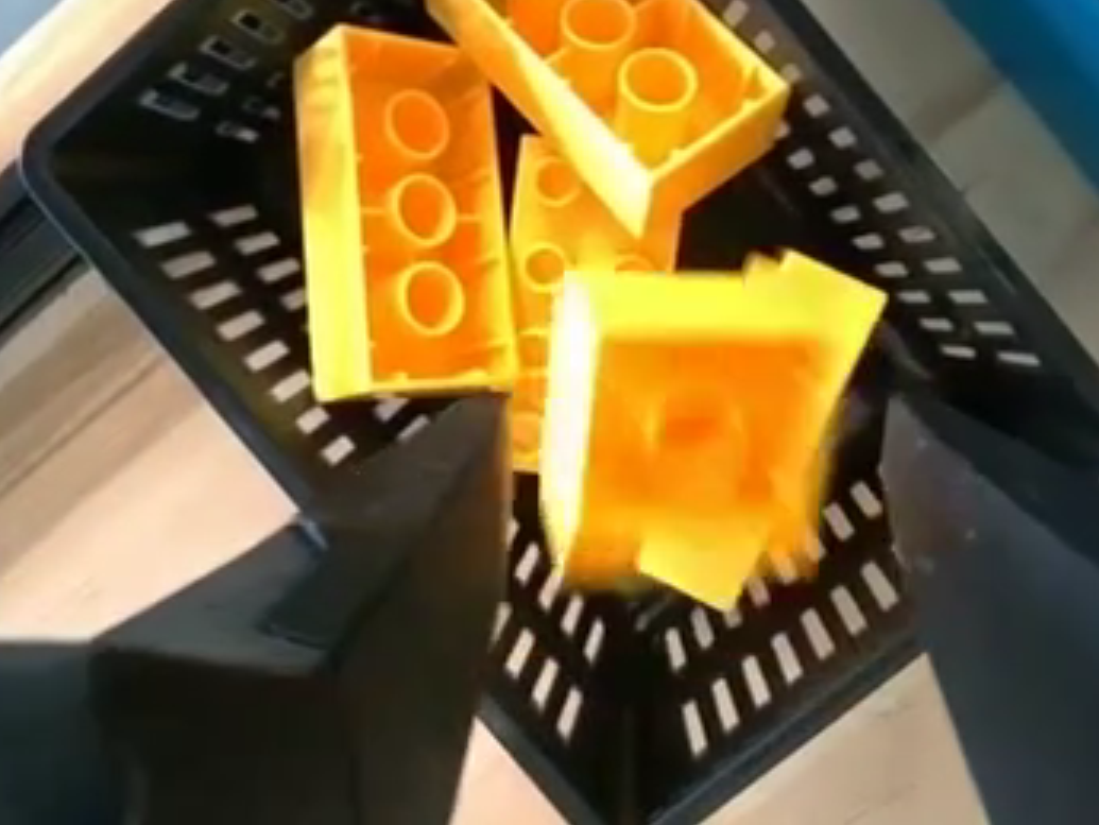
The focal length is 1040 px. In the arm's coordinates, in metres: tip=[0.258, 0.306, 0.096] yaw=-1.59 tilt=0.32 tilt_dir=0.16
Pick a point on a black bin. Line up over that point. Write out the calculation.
Black bin: pixel (995, 374)
Where the gripper would land: (703, 343)
Error right in the picture ≈ 0.052 m
Error up in the picture ≈ -0.003 m
Picture right, in the arm's axes = (cos(yaw), sin(yaw)) = (cos(-1.59), sin(-1.59)) = (-0.019, -1.000)
Picture up, in the arm's axes = (-sin(yaw), cos(yaw)) = (1.000, -0.019)
Move = error right × picture right + error up × picture up = 0.052 × (-0.019, -1.000) + (-0.003) × (1.000, -0.019) = (-0.004, -0.052) m
Target = tip + move = (0.258, 0.306) + (-0.004, -0.052) = (0.254, 0.254) m
Distance to move = √((-0.004)² + (-0.052)²) = 0.052 m
Lined up to begin with (within 0.02 m)? 0.052 ≥ 0.02, so no
